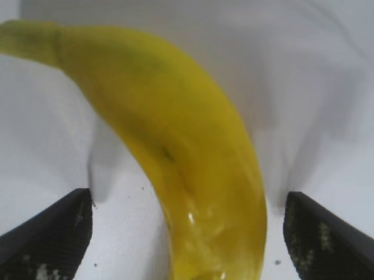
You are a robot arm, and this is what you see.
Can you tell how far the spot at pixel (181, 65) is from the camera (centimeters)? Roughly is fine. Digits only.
11
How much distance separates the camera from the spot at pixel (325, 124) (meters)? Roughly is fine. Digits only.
0.12
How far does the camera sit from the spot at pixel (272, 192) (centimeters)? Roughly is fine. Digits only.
13
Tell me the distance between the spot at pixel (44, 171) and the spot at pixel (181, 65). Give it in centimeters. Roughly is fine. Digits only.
7
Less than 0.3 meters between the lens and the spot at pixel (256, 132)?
Yes.
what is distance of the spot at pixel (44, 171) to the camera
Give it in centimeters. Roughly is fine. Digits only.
13
